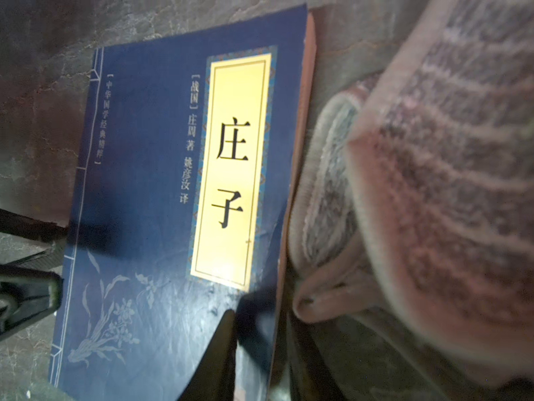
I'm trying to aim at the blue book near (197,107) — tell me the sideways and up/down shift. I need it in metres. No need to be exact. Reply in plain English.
0.03 metres left and 0.08 metres up, roughly.

